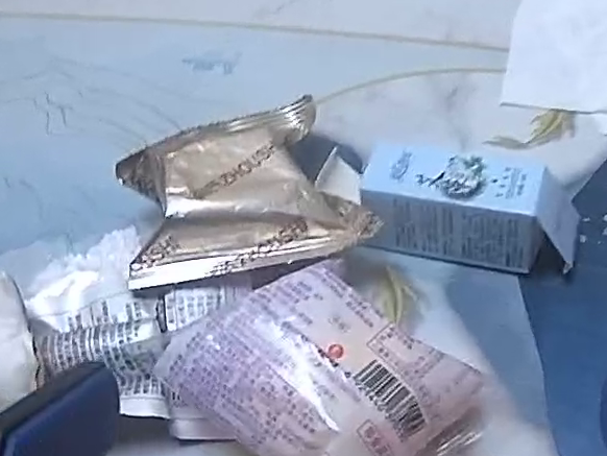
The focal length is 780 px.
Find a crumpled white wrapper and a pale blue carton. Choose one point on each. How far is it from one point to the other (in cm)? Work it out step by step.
Crumpled white wrapper: pixel (108, 322), depth ≈ 27.8 cm
Pale blue carton: pixel (464, 207), depth ≈ 29.4 cm
Difference across the image ≈ 14.1 cm
Depth difference = 29.4 − 27.8 = 1.6 cm
Straight-line distance = √(difference across the image² + depth difference²) = √(14.1² + 1.6²) = 14.2 cm
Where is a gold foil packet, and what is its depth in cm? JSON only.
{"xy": [233, 217], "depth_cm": 29.5}
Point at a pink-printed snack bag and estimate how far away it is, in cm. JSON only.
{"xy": [317, 384], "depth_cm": 22.9}
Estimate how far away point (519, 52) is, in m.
0.417
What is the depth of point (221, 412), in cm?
23.6
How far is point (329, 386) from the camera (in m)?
0.229
